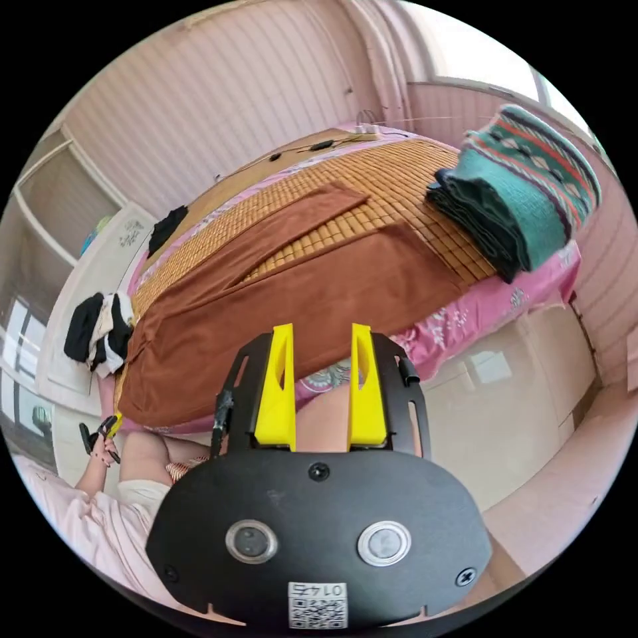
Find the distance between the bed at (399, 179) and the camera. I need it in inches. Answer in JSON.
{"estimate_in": 15.2}
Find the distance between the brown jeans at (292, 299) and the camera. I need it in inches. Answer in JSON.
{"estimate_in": 12.4}
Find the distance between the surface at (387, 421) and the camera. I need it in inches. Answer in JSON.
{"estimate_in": 2.5}
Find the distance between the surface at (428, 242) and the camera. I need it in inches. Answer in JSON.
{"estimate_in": 10.9}
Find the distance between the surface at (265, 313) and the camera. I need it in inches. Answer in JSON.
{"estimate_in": 12.7}
